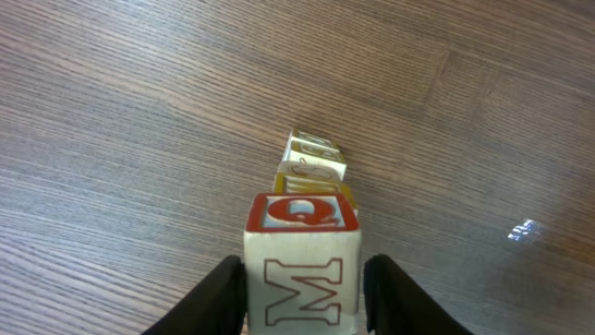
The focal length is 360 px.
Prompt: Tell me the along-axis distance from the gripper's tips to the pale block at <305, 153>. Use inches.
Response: roughly 3.6 inches

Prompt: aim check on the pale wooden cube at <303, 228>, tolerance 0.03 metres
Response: yes

